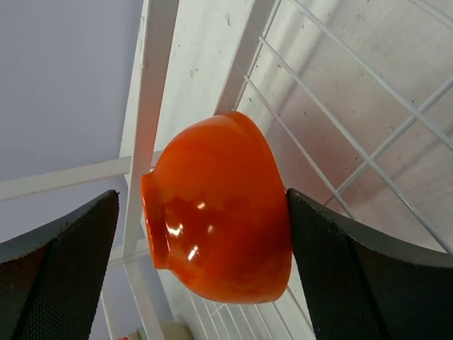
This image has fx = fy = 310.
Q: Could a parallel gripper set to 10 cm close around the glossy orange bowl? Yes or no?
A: yes
